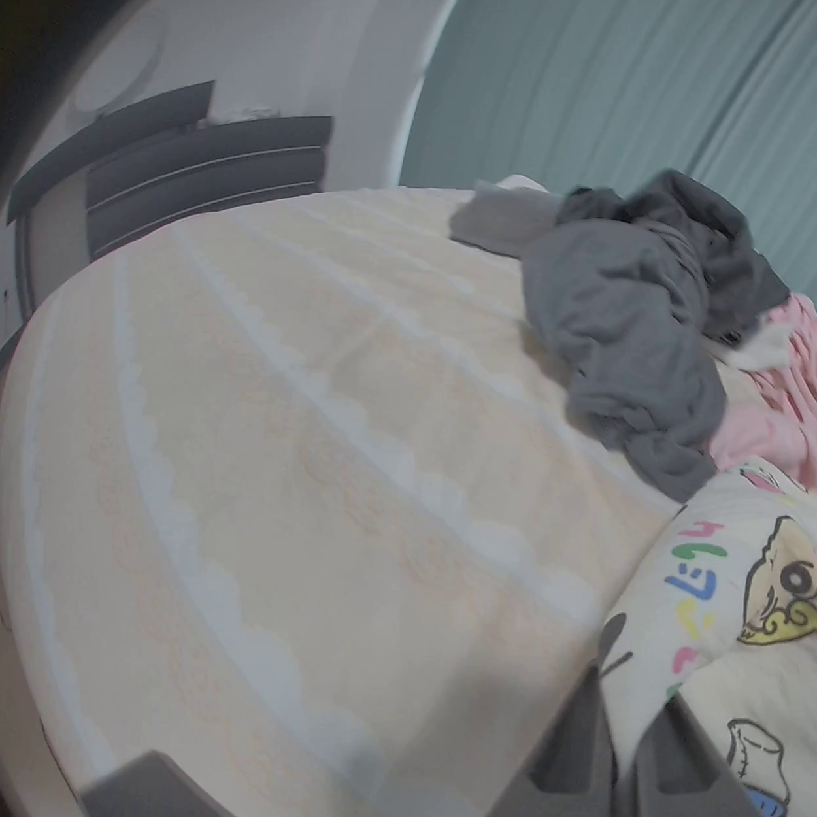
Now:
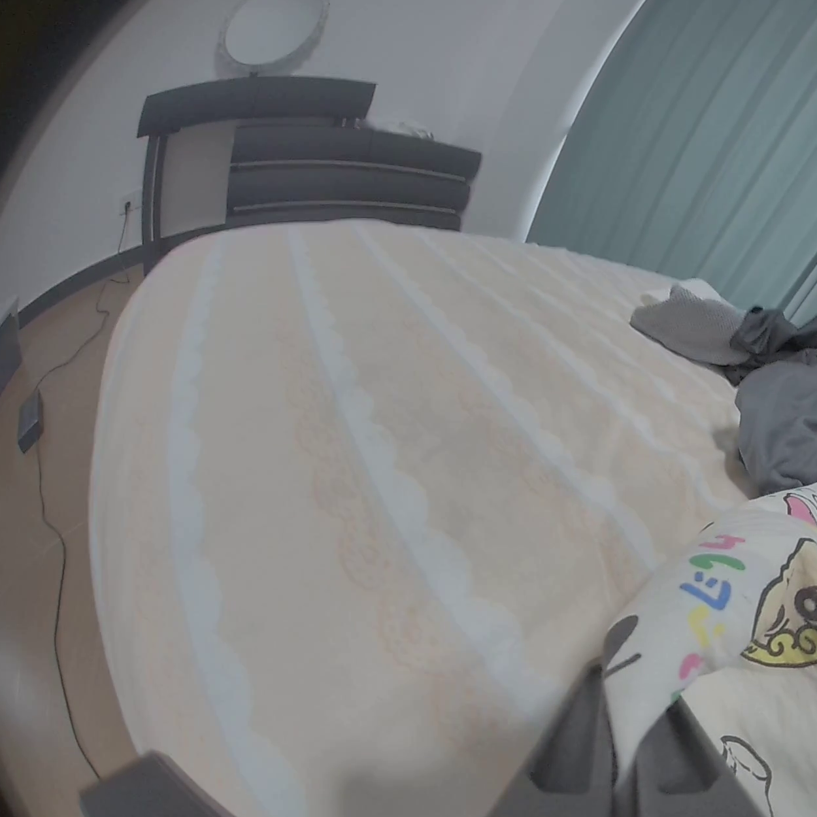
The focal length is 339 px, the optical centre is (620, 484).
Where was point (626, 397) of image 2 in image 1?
[400, 298]
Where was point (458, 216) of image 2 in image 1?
[317, 185]
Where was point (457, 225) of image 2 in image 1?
[318, 194]
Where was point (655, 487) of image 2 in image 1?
[400, 372]
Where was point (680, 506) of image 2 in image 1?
[427, 385]
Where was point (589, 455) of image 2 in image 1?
[326, 357]
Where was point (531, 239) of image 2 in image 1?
[401, 189]
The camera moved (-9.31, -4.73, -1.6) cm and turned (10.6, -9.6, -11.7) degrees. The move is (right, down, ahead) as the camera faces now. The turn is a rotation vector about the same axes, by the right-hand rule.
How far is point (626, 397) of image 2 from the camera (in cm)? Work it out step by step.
In image 1: (400, 298)
Lens distortion: too large to triangulate
Depth by eye ≈ 24.4 cm
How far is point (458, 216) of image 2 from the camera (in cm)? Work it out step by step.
In image 1: (317, 185)
Lens distortion: too large to triangulate
Depth by eye ≈ 140.9 cm
